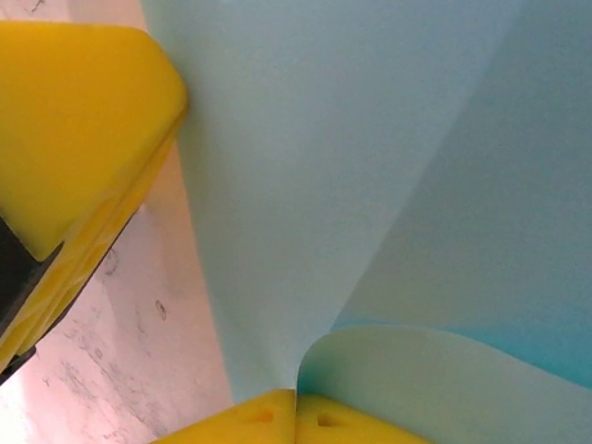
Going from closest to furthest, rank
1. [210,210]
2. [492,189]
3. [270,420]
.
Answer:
[492,189] < [270,420] < [210,210]

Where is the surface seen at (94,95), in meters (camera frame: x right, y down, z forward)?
(-0.030, -0.019, 0.075)

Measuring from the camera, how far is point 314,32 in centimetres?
7.0

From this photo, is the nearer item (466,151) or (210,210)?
(466,151)

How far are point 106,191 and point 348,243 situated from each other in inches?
1.41

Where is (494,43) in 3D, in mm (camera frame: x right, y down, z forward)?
(21, -19, 54)

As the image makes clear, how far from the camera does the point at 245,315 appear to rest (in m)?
0.100

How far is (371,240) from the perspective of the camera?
0.237 ft

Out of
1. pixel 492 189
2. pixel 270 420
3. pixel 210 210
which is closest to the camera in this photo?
pixel 492 189

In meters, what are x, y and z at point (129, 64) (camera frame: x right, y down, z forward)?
(-0.027, -0.025, 0.081)

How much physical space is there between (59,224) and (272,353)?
0.156 ft

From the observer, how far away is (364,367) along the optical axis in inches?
3.08

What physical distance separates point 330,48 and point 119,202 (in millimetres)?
43

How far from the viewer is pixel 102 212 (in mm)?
78

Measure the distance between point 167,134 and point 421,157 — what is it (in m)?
0.045

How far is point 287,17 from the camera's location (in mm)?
73

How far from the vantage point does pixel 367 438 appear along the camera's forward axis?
0.072m

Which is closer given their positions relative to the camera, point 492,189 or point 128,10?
point 492,189

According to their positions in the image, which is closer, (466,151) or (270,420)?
(466,151)

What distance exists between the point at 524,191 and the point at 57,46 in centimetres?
6.6

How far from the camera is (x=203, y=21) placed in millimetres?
87

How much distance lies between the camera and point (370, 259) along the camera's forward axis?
7.3cm
